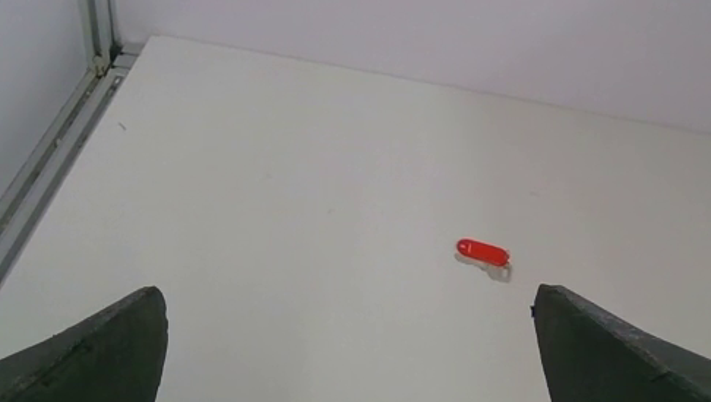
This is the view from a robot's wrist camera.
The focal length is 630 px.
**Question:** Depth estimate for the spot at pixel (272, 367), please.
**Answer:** 45.7 centimetres

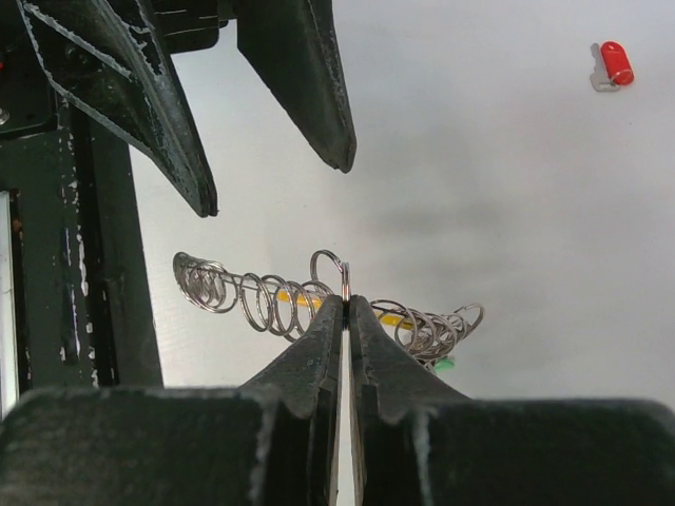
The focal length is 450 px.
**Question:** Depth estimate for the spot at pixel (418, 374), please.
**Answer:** 8.5 centimetres

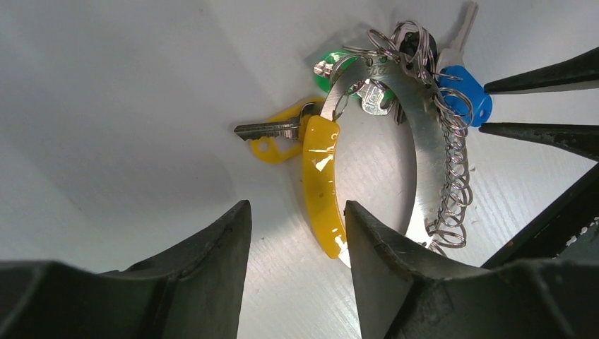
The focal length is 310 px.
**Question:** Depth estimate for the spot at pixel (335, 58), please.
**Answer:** 15.3 centimetres

